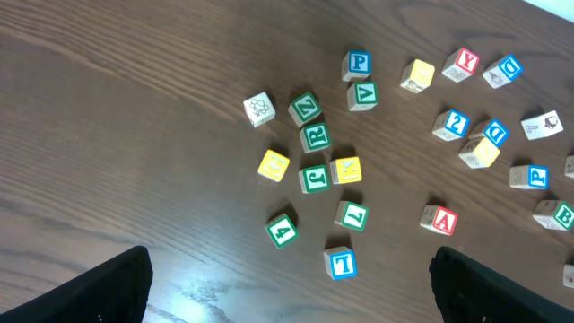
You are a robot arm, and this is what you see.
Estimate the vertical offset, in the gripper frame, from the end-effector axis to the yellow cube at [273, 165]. Down: 8.7 cm.
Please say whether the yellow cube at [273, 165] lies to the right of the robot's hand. No.
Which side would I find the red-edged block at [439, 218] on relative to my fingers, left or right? Right.
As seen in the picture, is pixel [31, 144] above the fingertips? Yes.
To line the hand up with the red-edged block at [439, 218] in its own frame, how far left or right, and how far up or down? Right: 19.3 cm, down: 15.6 cm.
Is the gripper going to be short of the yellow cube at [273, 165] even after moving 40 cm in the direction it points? No.
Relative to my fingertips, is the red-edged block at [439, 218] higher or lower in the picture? Higher.
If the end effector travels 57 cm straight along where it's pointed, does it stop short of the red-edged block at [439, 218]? No.
